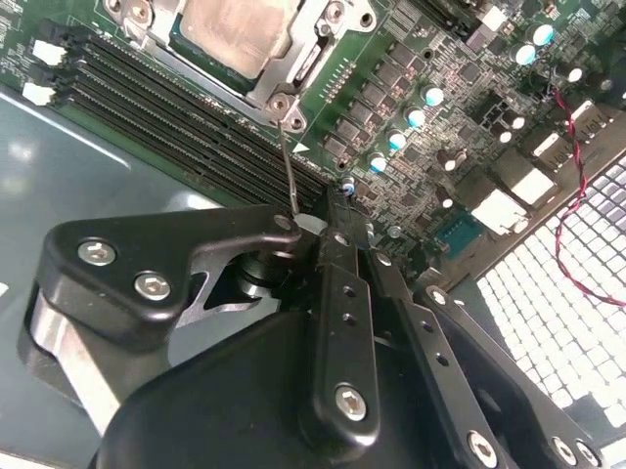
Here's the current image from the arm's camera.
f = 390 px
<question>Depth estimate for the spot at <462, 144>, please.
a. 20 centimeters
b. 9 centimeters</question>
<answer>a</answer>
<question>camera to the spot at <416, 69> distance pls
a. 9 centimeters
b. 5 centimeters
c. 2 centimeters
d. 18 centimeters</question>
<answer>d</answer>
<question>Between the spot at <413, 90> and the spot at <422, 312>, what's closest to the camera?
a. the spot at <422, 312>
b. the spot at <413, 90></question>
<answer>a</answer>
